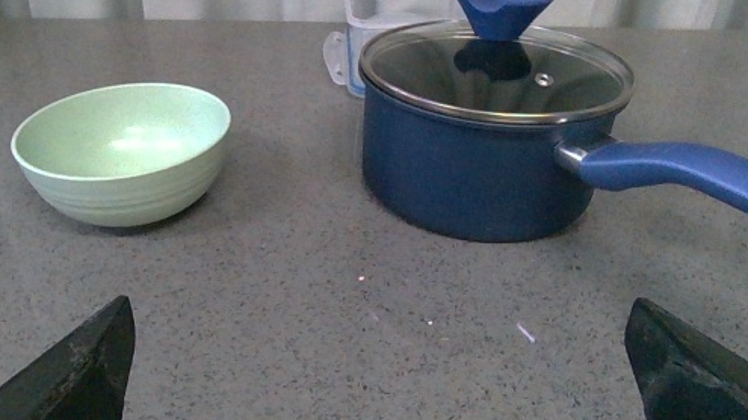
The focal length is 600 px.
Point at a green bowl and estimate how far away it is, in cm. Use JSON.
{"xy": [121, 154], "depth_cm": 42.7}
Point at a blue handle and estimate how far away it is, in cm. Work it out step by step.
Position in the image: (500, 12)
Opposite edges: (463, 9), (544, 9)
Size in pixels = 544 - 463 = 81 px
Actual size: about 4.7 cm
Distance = focal length * actual size / size in pixels = 600 * 4.7 / 81 = 34.8 cm
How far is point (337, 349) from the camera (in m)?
0.291
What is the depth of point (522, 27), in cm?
35.8
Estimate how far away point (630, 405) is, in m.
0.263
